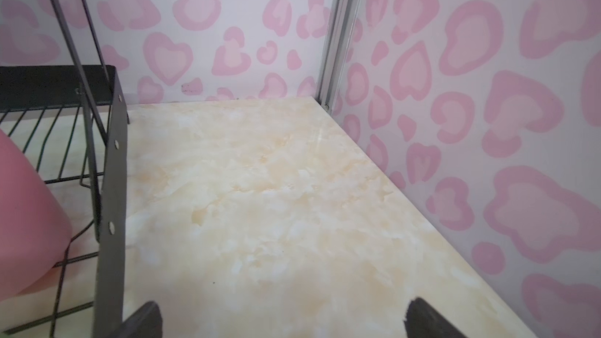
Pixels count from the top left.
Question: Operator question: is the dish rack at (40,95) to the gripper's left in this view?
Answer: Yes

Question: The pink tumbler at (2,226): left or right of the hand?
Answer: Left

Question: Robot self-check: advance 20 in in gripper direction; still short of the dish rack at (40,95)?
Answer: No

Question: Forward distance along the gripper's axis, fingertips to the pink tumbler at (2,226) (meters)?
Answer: Approx. 0.046 m

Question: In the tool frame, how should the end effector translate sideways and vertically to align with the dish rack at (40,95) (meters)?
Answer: Left 0.292 m; up 0.034 m

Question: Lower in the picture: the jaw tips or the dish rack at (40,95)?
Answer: The jaw tips

